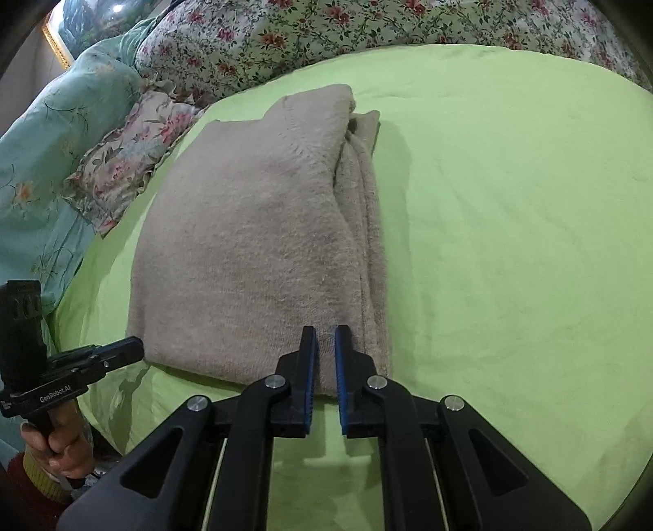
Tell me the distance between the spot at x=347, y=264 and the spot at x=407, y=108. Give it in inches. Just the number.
9.0

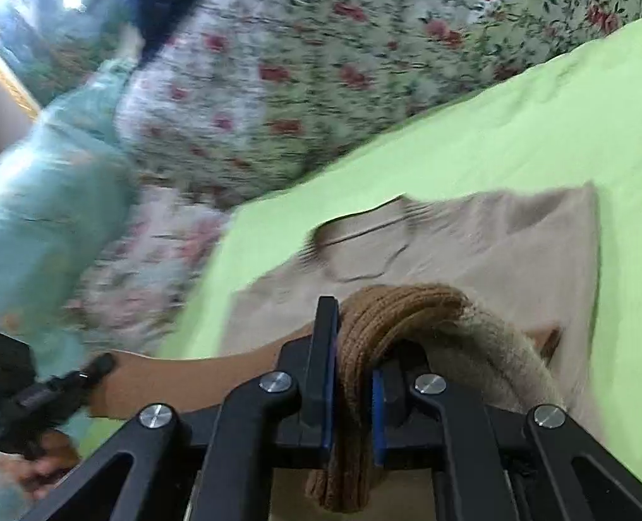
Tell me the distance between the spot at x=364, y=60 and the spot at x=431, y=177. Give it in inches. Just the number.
7.3

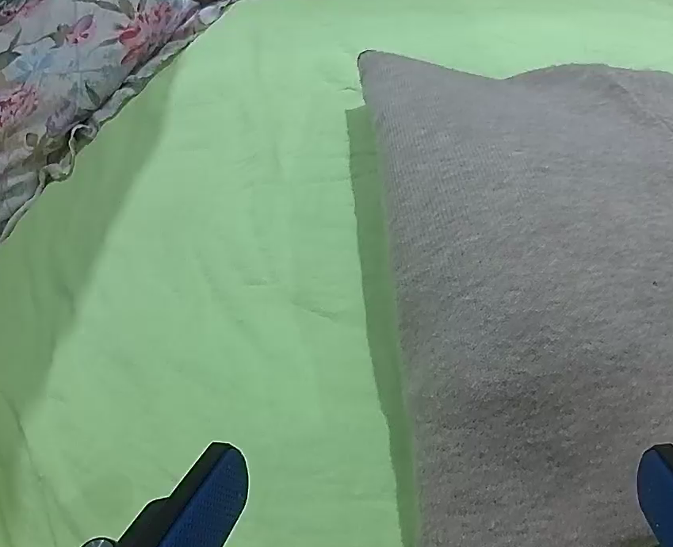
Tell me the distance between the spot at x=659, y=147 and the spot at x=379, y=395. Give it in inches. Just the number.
7.7

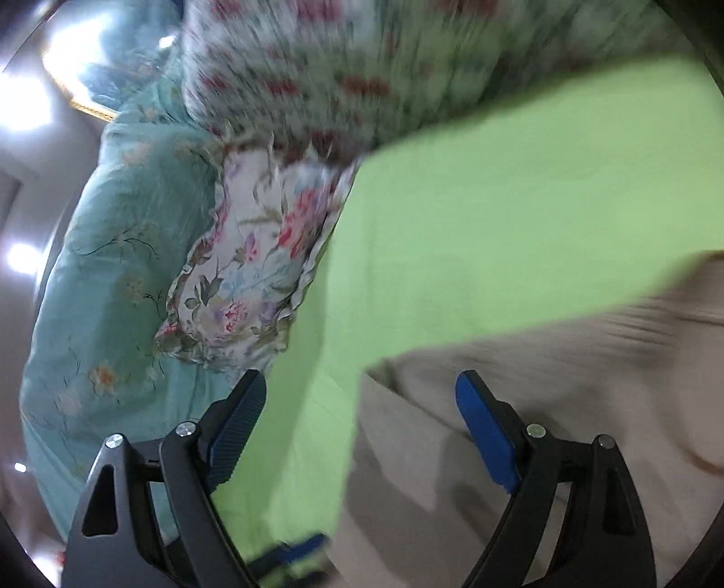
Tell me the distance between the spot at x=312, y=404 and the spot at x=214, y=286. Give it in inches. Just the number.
9.8

